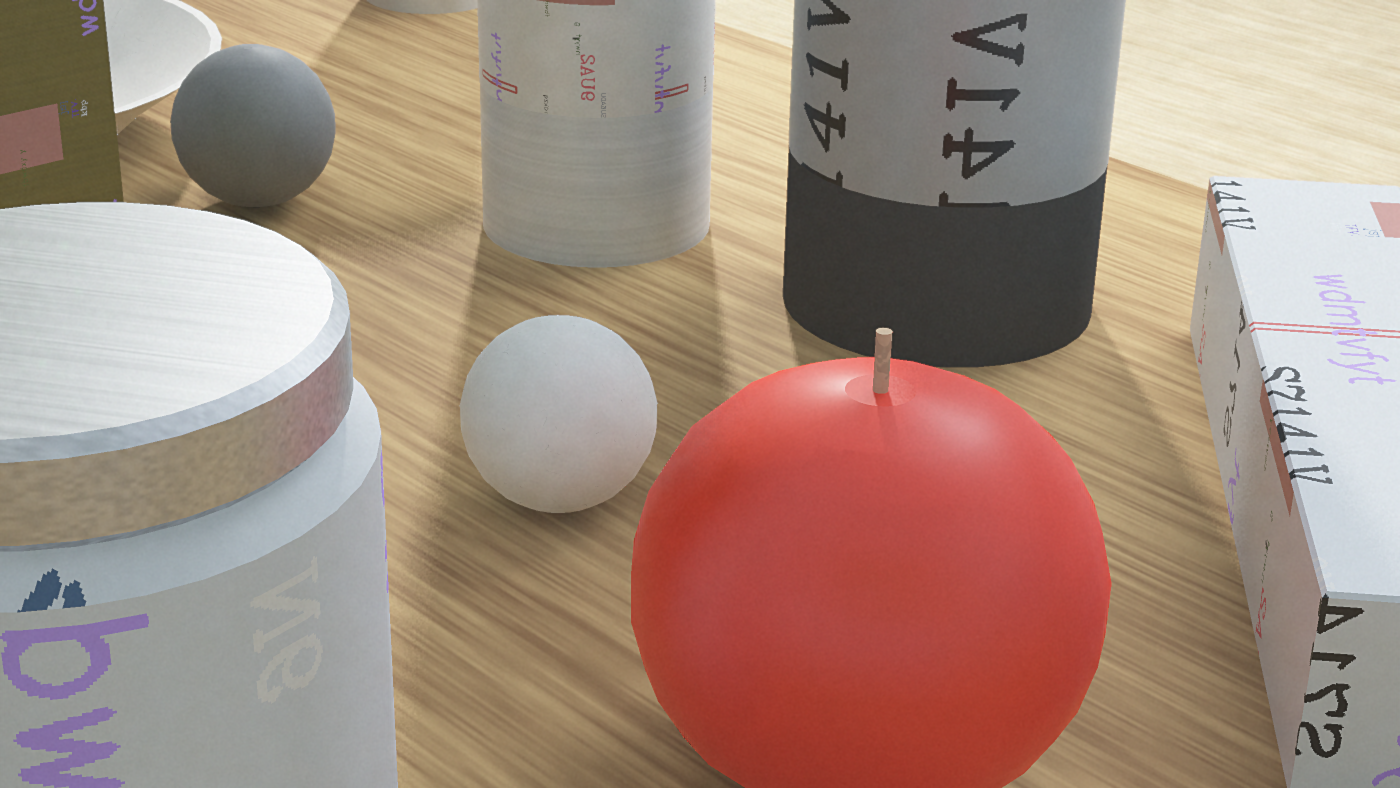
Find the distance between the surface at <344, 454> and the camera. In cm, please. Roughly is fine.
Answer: about 30 centimeters
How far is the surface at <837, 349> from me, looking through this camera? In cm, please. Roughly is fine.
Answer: about 54 centimeters
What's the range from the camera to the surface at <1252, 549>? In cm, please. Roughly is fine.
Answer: about 43 centimeters
